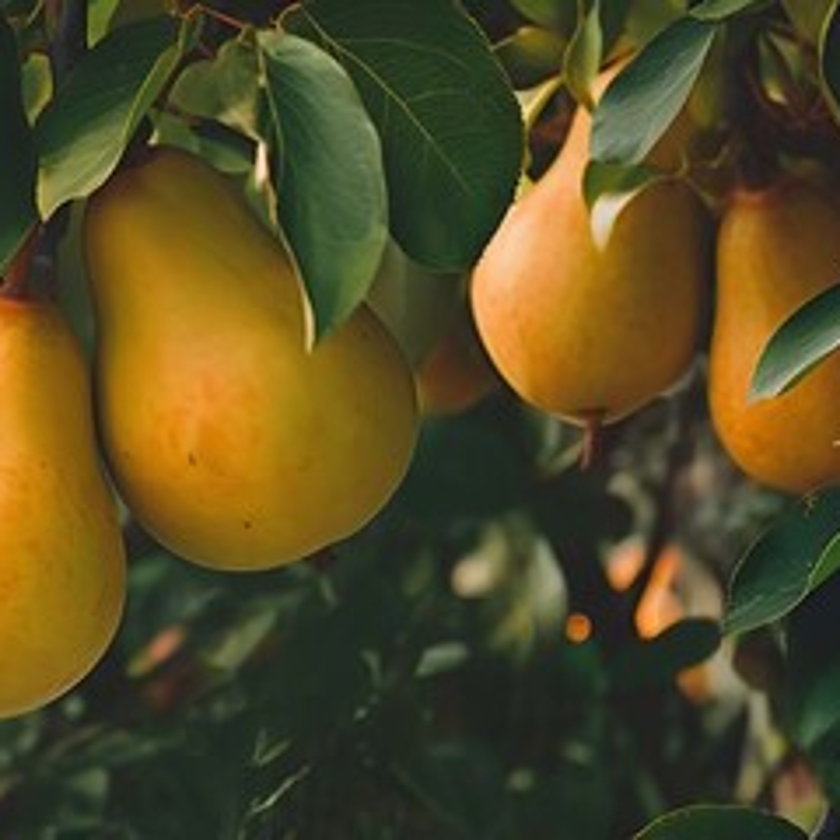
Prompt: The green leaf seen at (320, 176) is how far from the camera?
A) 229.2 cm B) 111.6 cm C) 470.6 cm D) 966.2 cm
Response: B

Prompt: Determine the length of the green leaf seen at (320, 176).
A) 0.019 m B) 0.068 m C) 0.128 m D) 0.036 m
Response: B

